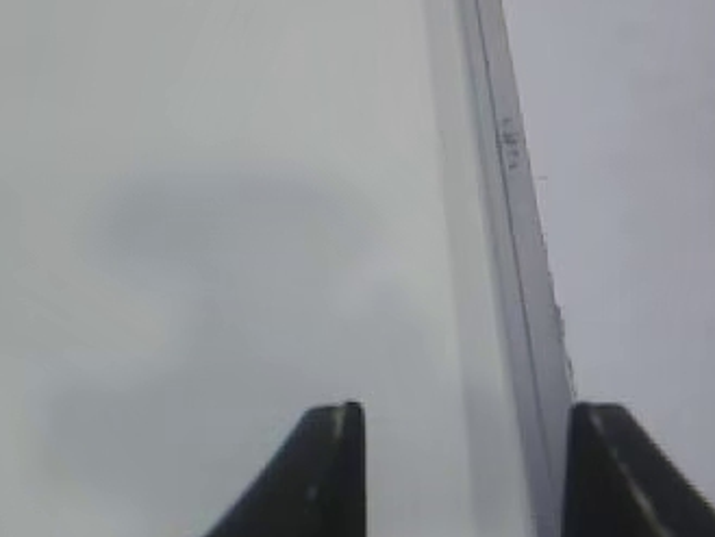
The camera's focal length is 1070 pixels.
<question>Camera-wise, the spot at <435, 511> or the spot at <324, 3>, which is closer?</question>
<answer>The spot at <435, 511>.</answer>
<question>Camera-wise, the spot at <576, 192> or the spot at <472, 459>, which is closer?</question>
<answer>The spot at <472, 459>.</answer>
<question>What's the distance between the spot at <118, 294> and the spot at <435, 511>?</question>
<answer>149 mm.</answer>
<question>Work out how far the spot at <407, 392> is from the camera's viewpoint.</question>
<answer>377 mm.</answer>
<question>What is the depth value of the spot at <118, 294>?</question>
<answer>416 mm.</answer>
